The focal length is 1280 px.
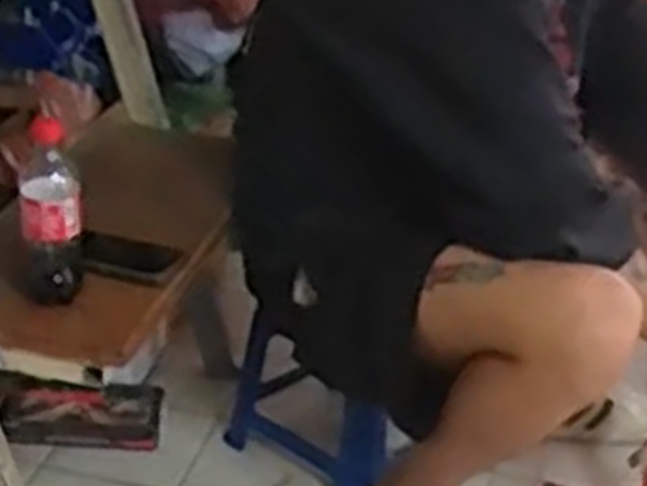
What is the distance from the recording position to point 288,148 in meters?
1.402

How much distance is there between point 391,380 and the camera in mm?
1482

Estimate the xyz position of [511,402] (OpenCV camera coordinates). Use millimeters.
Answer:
(185, 159, 1292)

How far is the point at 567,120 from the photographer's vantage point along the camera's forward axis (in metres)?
1.261

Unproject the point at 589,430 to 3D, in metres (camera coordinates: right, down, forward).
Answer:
(0.367, 0.263, 1.823)

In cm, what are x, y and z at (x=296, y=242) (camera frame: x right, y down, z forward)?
(-3.1, -0.1, 143.0)

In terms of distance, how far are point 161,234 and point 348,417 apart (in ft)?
1.306

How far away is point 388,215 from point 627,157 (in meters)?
0.369

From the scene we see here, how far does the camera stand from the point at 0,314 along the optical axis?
50.52 inches

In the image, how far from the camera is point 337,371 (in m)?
1.541

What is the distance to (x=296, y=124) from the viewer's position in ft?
4.567

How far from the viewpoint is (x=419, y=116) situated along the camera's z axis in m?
1.315

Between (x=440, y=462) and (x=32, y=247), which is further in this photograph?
(x=440, y=462)

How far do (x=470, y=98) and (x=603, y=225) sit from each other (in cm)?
17.7

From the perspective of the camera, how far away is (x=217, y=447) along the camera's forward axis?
1.747m

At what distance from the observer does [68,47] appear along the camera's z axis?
7.904 feet

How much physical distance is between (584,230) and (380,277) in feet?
0.774

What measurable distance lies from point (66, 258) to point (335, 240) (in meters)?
0.301

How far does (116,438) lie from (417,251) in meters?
0.587
